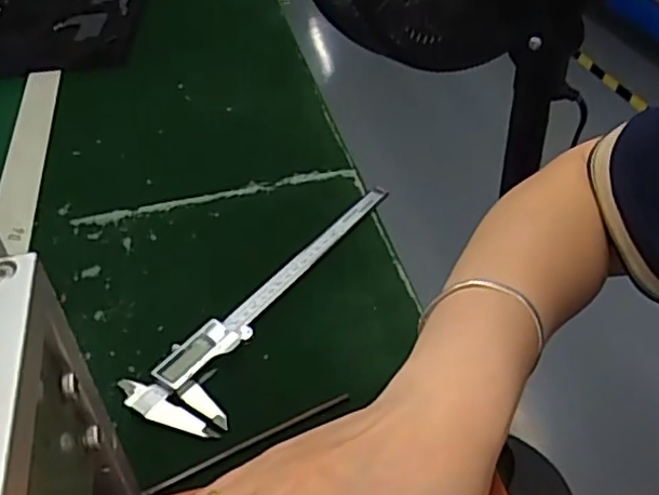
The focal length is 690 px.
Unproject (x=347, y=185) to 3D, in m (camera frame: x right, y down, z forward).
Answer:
(0.016, -0.057, 0.637)

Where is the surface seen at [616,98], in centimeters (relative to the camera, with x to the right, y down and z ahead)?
(100.4, -52.0, 242.0)

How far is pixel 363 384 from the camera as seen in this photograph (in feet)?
1.515

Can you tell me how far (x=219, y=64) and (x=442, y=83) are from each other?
0.278 m

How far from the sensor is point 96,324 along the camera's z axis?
516 mm

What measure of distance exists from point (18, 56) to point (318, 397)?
64.5 cm

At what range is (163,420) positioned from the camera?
0.438 meters

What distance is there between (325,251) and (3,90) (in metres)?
0.537

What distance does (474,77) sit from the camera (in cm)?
67.4

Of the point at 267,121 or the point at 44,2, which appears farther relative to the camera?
the point at 44,2

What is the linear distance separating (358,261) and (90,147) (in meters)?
0.339

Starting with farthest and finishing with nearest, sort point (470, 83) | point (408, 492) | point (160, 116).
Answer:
point (160, 116) → point (470, 83) → point (408, 492)

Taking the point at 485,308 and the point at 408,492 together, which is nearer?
the point at 408,492

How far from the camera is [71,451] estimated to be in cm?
21.3

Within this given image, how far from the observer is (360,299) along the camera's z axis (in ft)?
1.719

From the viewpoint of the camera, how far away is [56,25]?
36.42 inches

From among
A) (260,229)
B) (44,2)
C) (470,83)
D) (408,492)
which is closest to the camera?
(408,492)

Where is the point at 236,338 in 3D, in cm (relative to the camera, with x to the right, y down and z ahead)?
(-6.5, 6.4, 48.4)

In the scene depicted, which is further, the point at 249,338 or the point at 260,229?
the point at 260,229

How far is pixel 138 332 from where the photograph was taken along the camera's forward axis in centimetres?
50.9

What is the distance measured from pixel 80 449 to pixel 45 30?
0.835m

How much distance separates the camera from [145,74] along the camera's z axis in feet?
2.666

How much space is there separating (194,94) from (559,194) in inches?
20.22
